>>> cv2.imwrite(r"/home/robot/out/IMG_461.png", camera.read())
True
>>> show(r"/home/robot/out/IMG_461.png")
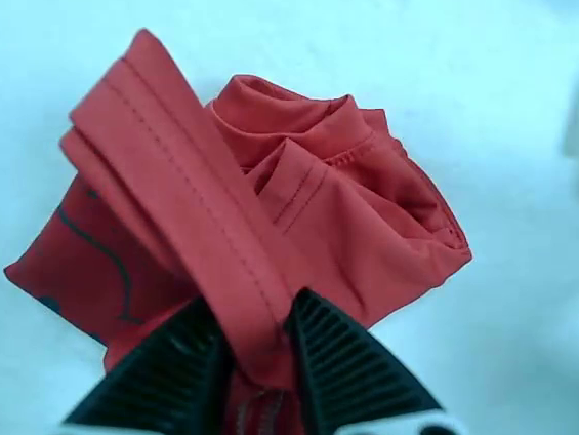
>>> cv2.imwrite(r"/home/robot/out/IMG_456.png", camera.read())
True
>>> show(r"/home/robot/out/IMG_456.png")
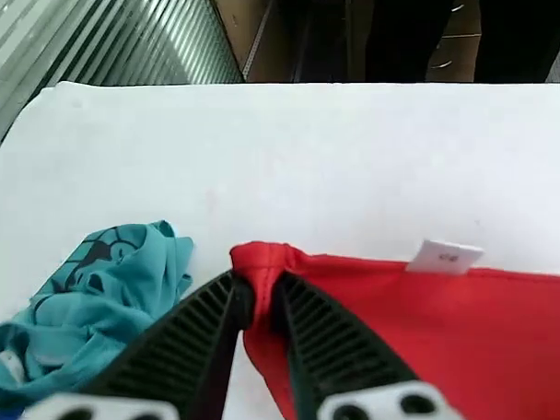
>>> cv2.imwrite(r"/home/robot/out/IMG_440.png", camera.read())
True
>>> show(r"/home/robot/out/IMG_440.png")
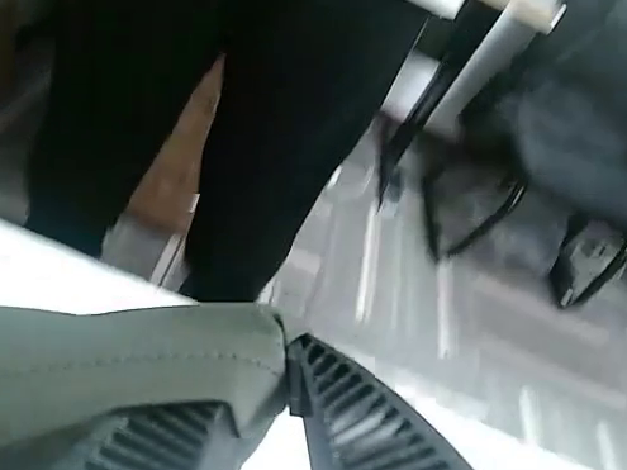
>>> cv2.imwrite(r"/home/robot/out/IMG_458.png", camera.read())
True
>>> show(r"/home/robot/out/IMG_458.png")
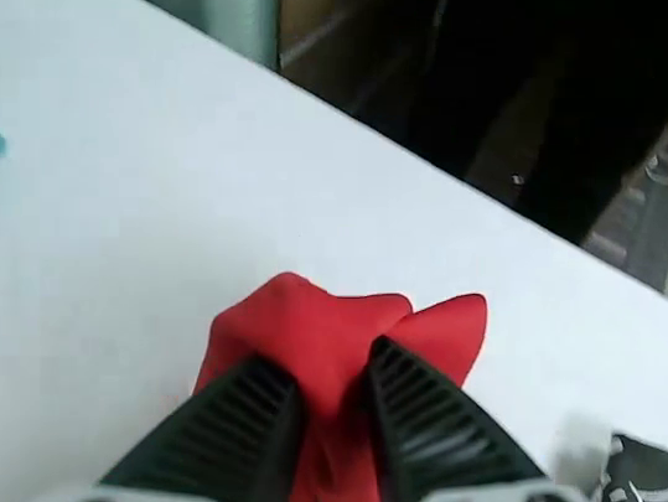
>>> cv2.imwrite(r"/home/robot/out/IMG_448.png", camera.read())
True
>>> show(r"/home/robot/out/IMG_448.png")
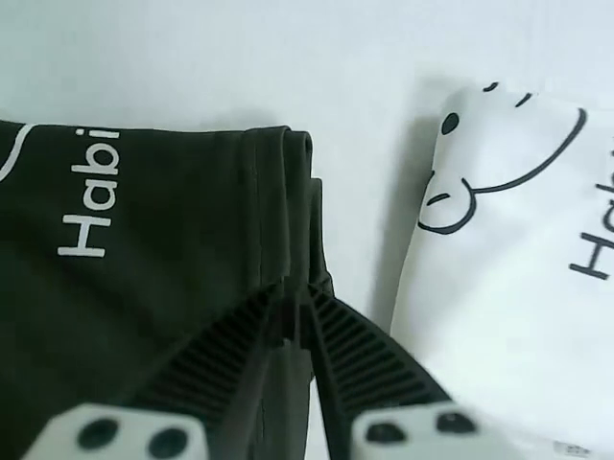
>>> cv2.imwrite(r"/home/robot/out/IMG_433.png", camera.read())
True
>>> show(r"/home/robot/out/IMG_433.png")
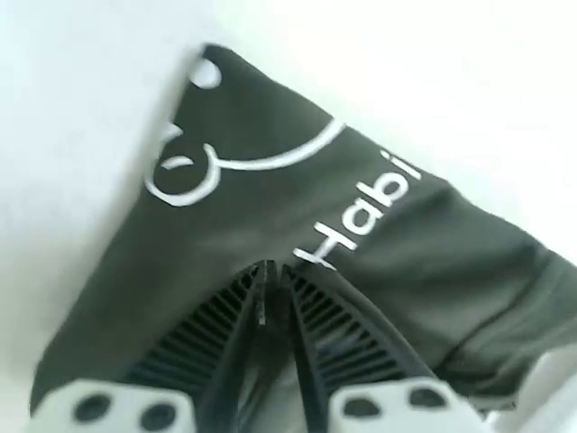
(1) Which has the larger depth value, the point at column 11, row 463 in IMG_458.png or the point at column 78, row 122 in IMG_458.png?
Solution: the point at column 78, row 122 in IMG_458.png
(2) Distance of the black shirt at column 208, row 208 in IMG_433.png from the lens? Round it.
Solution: roughly 15 cm
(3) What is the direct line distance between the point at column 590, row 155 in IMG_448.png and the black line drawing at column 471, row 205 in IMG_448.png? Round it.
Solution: roughly 5 cm
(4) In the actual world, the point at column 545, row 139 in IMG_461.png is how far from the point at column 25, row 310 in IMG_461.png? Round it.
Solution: roughly 26 cm
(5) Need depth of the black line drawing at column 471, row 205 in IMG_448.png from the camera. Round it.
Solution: roughly 18 cm
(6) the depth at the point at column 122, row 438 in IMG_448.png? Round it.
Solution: roughly 7 cm
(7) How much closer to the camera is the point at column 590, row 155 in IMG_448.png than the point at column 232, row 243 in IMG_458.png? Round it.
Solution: 26 cm
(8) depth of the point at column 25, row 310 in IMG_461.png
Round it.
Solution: roughly 23 cm
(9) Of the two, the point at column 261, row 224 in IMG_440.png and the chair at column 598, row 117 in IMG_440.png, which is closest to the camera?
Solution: the point at column 261, row 224 in IMG_440.png
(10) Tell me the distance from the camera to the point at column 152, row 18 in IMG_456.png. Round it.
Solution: roughly 88 cm
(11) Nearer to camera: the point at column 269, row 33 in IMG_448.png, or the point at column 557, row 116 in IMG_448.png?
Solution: the point at column 557, row 116 in IMG_448.png
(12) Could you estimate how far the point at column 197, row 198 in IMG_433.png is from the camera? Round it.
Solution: roughly 15 cm
